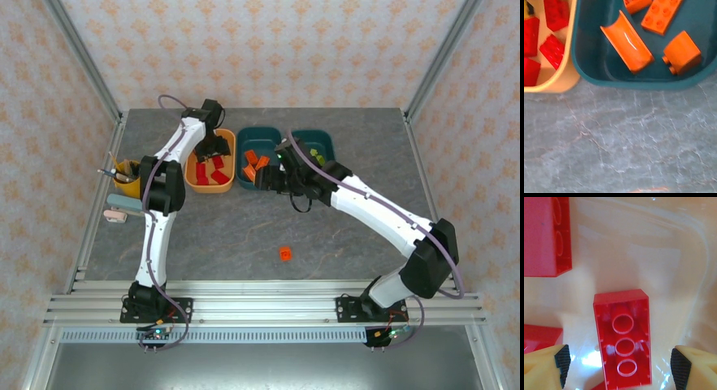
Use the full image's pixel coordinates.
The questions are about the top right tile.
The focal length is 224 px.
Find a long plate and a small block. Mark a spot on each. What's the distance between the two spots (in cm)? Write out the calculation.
Long plate: pixel (666, 9), depth: about 26.9 cm
Small block: pixel (682, 52), depth: about 24.2 cm
Offset across the image: about 6.1 cm
Depth offset = 26.9 - 24.2 = 2.7 cm
Total distance = sqrt(offset across the image^2 + depth offset^2) = sqrt(6.1^2 + 2.7^2) = 6.7 cm
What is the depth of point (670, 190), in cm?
26.2
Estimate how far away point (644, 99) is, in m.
0.286
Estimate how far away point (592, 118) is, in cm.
31.5
